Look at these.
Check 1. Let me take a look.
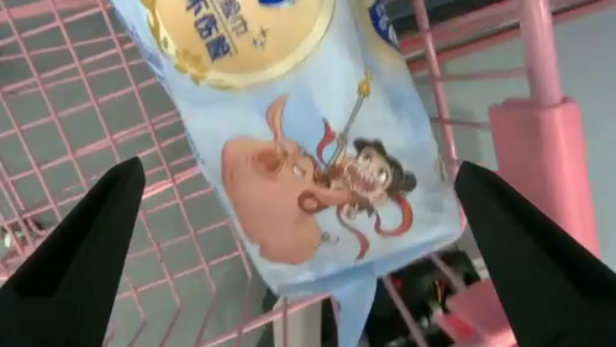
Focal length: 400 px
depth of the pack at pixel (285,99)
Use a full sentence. The range from the camera to the pack at pixel (285,99) is 12.3 cm.
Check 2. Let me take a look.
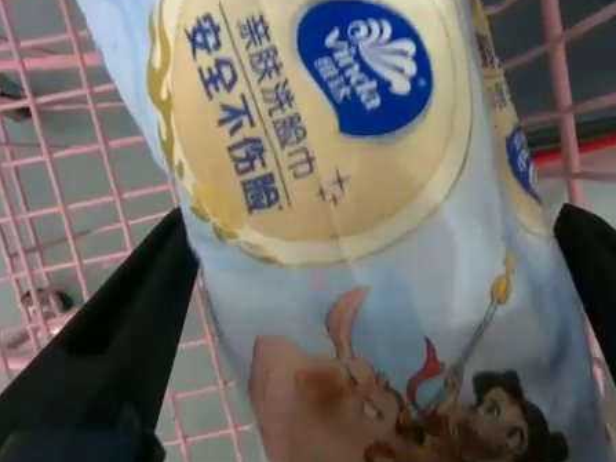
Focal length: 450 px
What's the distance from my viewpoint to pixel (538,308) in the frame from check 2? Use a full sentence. Measured from the camera, pixel (538,308) in the frame from check 2 is 8.1 cm away.
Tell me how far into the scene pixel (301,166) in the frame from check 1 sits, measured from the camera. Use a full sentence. The depth of pixel (301,166) in the frame from check 1 is 12.9 cm.
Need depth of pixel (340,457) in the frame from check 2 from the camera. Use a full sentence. Pixel (340,457) in the frame from check 2 has a depth from the camera of 8.6 cm.
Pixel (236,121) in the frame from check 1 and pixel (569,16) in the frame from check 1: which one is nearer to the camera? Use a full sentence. Checking pixel (236,121) in the frame from check 1 against pixel (569,16) in the frame from check 1, the one with less depth is pixel (236,121) in the frame from check 1.
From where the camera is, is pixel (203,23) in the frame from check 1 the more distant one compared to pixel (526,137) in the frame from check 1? No.
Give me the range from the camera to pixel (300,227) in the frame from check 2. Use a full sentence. Pixel (300,227) in the frame from check 2 has a depth from the camera of 8.0 cm.
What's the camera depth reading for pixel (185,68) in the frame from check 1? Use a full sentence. Measured from the camera, pixel (185,68) in the frame from check 1 is 12.4 cm away.
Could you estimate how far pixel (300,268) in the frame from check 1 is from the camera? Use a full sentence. Pixel (300,268) in the frame from check 1 lies at roughly 14.1 cm from the camera.
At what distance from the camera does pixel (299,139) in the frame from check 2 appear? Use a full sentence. Looking through the camera, pixel (299,139) in the frame from check 2 is about 7.7 cm away.
